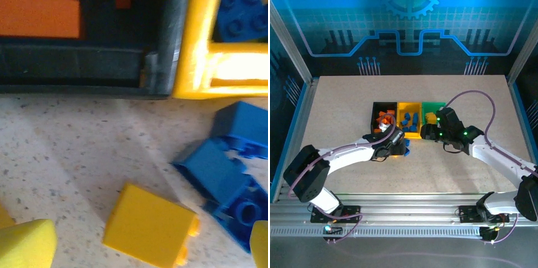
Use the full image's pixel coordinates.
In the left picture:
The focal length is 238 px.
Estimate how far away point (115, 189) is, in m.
0.14
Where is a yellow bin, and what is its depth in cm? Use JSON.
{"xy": [259, 68], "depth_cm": 11.4}
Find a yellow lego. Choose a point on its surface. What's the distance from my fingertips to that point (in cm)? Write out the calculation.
Where the fingertips would meet: pixel (152, 232), depth: about 9.3 cm
Yellow lego: pixel (148, 225), depth: about 11.8 cm
Forward = object depth - fingertip depth = 11.8 - 9.3 = 2.5 cm
Right of the fingertips: about -0.2 cm
Down from the fingertips: about 0.5 cm
Total distance = sqrt(forward^2 + right^2 + down^2) = sqrt(2.5^2 + (-0.2)^2 + 0.5^2) = 2.6 cm
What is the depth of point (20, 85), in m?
0.11
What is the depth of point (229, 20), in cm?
13.2
